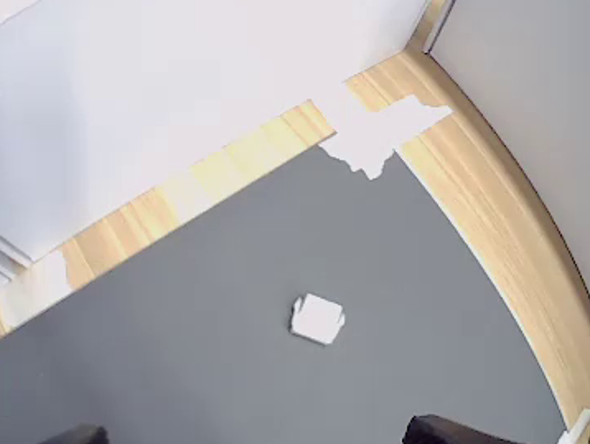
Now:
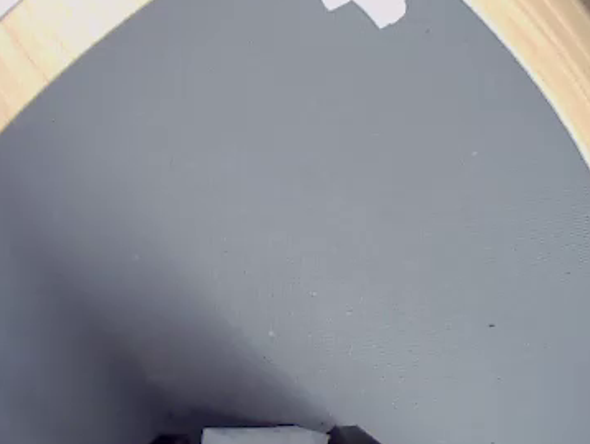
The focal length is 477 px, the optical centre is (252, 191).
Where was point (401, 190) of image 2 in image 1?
[367, 237]
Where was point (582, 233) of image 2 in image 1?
[451, 264]
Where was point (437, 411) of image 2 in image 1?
[377, 317]
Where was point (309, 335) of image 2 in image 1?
[333, 277]
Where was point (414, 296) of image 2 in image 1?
[368, 271]
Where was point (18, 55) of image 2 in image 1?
[235, 167]
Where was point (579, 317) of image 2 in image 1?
[449, 300]
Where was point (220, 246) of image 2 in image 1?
[308, 246]
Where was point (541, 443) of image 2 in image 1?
[436, 359]
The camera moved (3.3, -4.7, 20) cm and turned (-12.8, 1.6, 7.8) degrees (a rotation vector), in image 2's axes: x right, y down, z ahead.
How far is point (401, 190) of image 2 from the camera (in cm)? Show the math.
In image 1: (367, 237)
Lens distortion: too large to triangulate
Estimated depth: about 9.7 cm
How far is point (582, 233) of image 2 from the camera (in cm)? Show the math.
In image 1: (451, 264)
Lens distortion: too large to triangulate
Estimated depth: about 9.9 cm
